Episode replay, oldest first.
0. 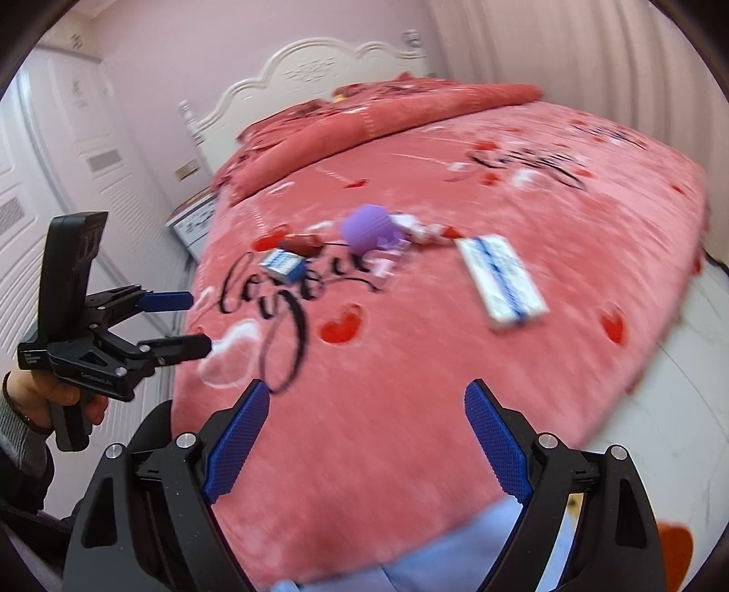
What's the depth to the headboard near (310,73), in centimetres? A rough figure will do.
Looking through the camera, the headboard near (310,73) is about 144 centimeters away.

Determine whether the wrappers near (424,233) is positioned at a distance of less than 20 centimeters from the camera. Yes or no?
no

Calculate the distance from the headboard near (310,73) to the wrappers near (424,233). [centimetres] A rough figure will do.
The 3D distance between the headboard near (310,73) and the wrappers near (424,233) comes to 198 centimeters.

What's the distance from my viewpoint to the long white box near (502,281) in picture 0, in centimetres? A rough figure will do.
The long white box near (502,281) in picture 0 lies at roughly 25 centimeters from the camera.

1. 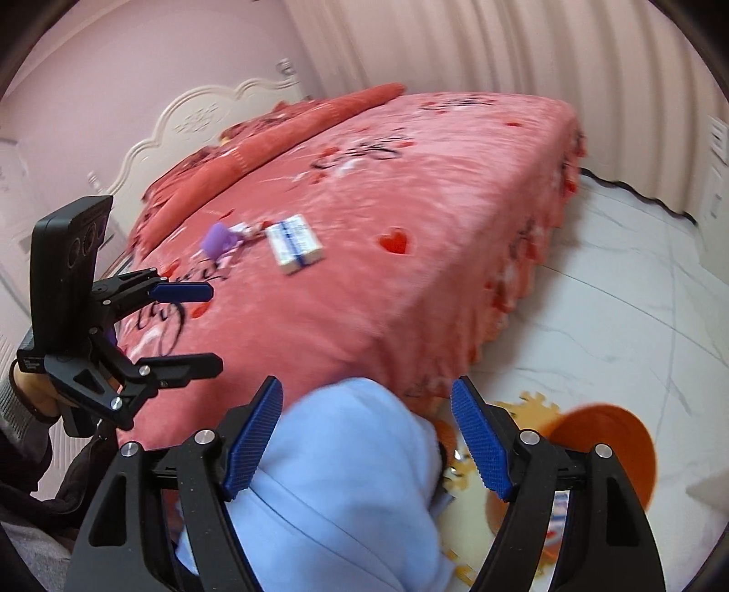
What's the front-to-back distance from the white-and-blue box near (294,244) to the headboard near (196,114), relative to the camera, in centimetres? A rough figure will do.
Compared with the white-and-blue box near (294,244), the headboard near (196,114) is farther from the lens by 110 centimeters.

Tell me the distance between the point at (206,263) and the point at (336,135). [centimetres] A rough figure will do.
Going straight from the point at (206,263) to the point at (336,135) covers 76 centimeters.

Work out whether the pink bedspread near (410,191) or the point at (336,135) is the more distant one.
Comparing the pink bedspread near (410,191) with the point at (336,135), the object at greater depth is the point at (336,135).

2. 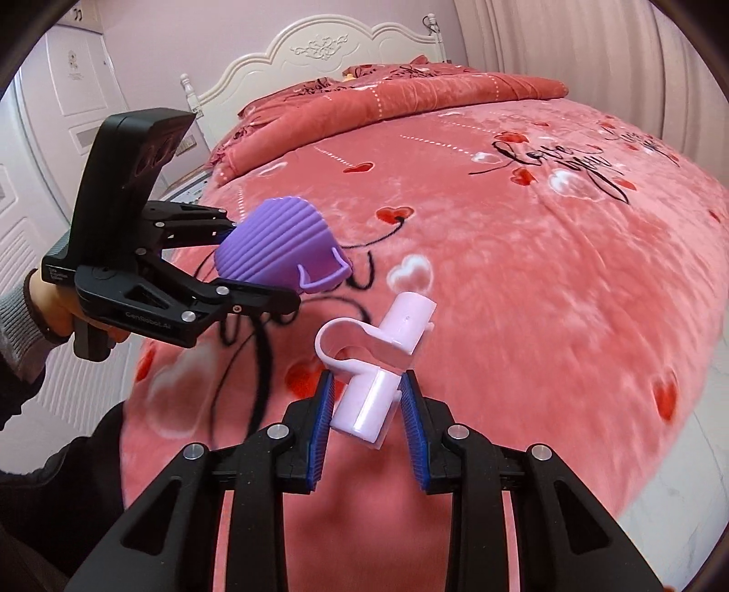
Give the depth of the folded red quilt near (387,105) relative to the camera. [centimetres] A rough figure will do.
The photo places the folded red quilt near (387,105) at a depth of 71 centimeters.

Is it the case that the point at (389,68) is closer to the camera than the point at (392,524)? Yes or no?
no

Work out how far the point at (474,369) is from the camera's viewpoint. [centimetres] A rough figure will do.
The point at (474,369) sits 18 centimeters from the camera.

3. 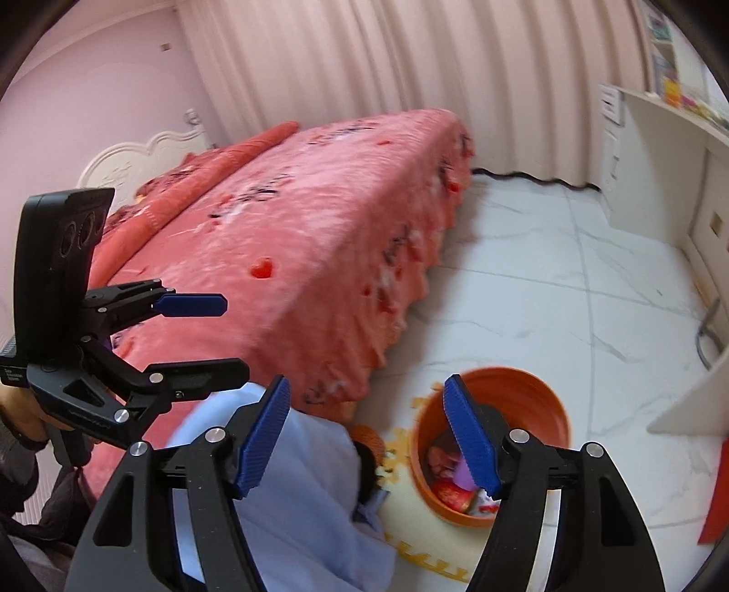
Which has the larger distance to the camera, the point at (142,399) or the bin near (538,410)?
Between the point at (142,399) and the bin near (538,410), the greater distance from the camera belongs to the bin near (538,410).

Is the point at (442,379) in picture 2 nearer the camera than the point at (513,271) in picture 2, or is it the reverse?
The point at (442,379) in picture 2 and the point at (513,271) in picture 2 differ in depth, and the closer of them is the point at (442,379) in picture 2.

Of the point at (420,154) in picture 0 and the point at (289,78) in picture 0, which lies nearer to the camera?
The point at (420,154) in picture 0 and the point at (289,78) in picture 0 differ in depth, and the closer of them is the point at (420,154) in picture 0.

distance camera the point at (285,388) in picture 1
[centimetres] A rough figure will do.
The point at (285,388) in picture 1 has a depth from the camera of 28 centimeters.

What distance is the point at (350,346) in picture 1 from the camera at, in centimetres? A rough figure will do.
From the lens, the point at (350,346) in picture 1 is about 30 centimeters away.

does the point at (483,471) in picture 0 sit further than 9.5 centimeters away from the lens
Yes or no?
yes

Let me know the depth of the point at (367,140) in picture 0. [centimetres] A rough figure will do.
The z-distance from the camera to the point at (367,140) in picture 0 is 87 centimeters.

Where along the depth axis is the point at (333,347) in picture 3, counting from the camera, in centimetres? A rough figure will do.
The point at (333,347) in picture 3 has a depth from the camera of 51 centimeters.

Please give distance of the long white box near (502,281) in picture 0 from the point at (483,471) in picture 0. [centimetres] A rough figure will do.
The point at (483,471) in picture 0 lies at a distance from the long white box near (502,281) in picture 0 of about 17 centimeters.

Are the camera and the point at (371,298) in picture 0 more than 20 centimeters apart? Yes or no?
yes

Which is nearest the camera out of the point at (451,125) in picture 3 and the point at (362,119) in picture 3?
Of the point at (451,125) in picture 3 and the point at (362,119) in picture 3, the lower depth value goes to the point at (451,125) in picture 3.

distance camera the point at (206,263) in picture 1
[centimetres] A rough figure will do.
The range from the camera to the point at (206,263) in picture 1 is 49 centimeters.

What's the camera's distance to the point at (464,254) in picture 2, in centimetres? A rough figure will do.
The distance between the lens and the point at (464,254) in picture 2 is 25 centimeters.

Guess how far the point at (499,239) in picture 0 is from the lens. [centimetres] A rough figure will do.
The range from the camera to the point at (499,239) in picture 0 is 28 centimeters.

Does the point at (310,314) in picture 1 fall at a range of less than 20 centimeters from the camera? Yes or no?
no

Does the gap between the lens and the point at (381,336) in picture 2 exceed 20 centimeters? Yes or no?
no

